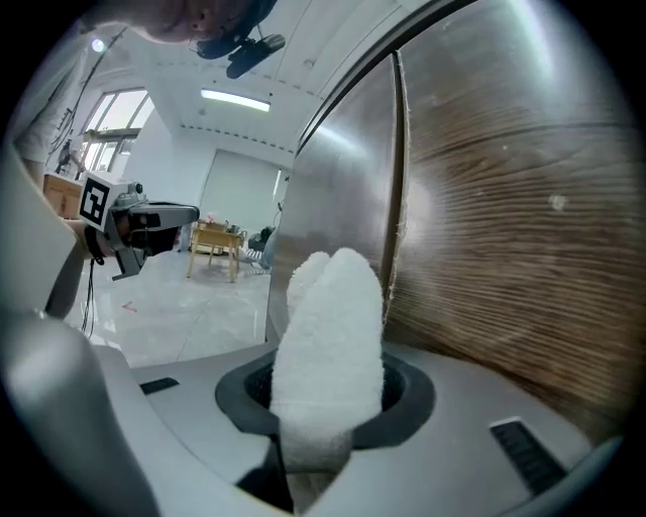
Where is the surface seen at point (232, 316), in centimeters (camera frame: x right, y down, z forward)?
(-50.4, 30.7, 72.3)

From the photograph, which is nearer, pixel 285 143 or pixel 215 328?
pixel 215 328

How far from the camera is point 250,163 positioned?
11.450 feet

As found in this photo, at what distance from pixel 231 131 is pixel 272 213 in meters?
2.416

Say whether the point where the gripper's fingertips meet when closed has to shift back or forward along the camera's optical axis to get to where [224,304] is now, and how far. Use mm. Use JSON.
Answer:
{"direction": "forward", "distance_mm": 730}

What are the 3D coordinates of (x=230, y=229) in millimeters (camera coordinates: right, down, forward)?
(-2425, -764, 3487)

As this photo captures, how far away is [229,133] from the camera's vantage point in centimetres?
282.1

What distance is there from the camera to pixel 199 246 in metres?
2.803

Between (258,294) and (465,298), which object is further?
(258,294)

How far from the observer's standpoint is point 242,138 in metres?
3.071

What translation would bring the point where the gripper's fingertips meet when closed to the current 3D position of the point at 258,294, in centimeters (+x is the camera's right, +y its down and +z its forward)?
(-54.6, 23.3, 107.9)

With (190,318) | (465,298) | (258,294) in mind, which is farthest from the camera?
(258,294)

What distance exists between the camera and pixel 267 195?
3884mm

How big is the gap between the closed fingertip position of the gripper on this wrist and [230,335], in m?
0.665

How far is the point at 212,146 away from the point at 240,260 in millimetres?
3123

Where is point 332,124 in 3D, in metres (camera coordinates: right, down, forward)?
(0.011, -0.227, 0.207)

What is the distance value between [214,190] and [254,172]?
3.832 feet

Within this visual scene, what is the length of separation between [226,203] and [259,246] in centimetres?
147.1

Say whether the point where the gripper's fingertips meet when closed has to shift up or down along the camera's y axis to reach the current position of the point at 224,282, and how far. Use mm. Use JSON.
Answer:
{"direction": "down", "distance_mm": 158}

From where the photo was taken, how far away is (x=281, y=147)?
3.478m

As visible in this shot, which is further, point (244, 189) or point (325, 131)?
point (244, 189)

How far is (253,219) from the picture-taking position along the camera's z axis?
3.824 meters

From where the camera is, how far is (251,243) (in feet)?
11.245

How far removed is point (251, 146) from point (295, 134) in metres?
1.303

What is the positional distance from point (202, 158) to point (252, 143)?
1.361 m

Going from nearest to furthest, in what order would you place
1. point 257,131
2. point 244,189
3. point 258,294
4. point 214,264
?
point 258,294
point 214,264
point 257,131
point 244,189

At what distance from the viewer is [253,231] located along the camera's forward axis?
3.879m
